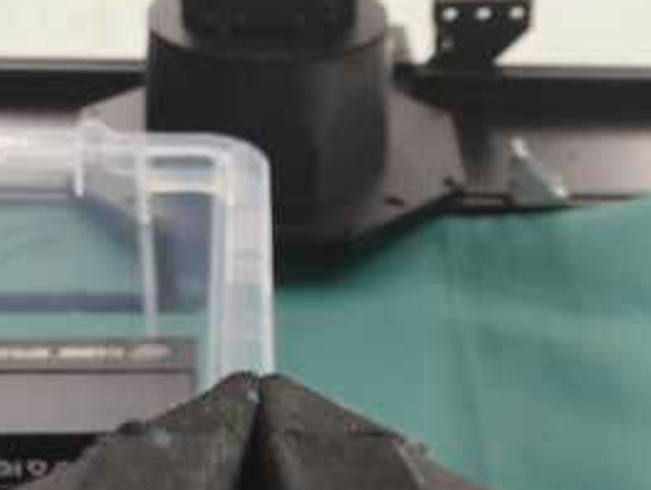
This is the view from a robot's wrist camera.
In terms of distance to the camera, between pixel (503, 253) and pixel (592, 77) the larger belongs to pixel (592, 77).
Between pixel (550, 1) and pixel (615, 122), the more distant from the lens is pixel (550, 1).
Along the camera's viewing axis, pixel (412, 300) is 27.7 in out.
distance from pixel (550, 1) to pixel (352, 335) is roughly 63.2 in
